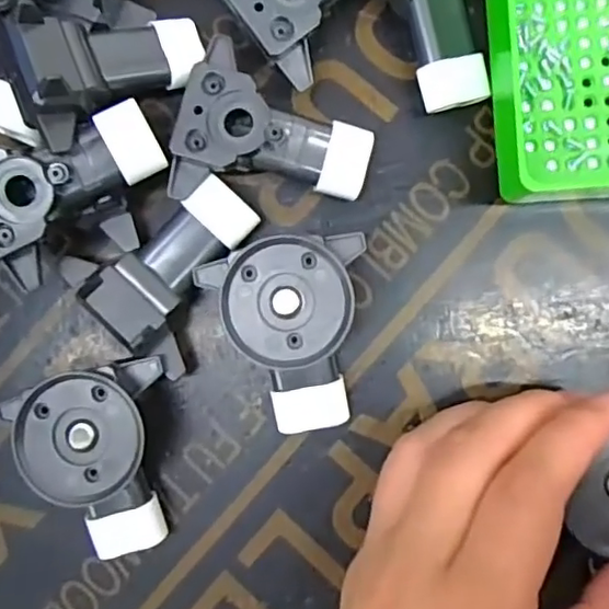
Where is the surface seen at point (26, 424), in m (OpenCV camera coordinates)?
(-0.091, 0.039, 0.208)

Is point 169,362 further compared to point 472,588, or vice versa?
point 169,362

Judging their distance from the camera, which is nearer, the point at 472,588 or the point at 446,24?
the point at 472,588

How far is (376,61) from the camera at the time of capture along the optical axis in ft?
0.77

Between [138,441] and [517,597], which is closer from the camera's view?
[517,597]

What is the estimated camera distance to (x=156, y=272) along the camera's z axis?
219 millimetres

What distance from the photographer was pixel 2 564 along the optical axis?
0.24 metres

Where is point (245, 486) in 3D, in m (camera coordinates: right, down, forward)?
(-0.021, 0.066, 0.236)

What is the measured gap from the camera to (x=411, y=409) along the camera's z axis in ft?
0.76

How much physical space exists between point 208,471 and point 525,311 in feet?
0.42

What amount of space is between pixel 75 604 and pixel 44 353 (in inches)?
3.60

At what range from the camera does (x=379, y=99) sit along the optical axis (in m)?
0.23

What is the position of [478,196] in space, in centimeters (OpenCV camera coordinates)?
(6.3, -4.0, 23.2)

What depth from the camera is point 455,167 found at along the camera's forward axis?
0.758 feet

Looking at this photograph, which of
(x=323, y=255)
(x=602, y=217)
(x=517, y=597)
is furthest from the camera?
(x=602, y=217)

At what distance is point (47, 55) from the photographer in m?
0.20

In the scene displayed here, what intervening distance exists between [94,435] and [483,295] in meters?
0.14

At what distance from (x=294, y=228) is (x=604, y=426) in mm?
120

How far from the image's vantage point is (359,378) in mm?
233

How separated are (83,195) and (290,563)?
0.15 m

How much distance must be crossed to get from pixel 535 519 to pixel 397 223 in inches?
4.24

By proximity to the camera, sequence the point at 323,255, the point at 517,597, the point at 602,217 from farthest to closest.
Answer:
the point at 602,217 > the point at 323,255 > the point at 517,597

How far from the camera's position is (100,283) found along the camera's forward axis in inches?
8.45
